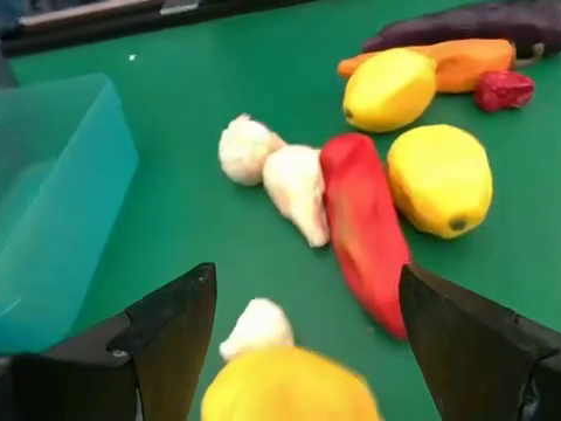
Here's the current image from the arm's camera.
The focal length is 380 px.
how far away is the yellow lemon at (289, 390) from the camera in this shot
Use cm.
13.0 centimeters
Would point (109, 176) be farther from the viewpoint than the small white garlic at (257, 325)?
Yes
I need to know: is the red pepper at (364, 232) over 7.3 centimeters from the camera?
Yes
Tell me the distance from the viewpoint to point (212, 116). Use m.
0.333 meters
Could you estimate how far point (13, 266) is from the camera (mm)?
164 millimeters
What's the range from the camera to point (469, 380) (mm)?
75 millimeters
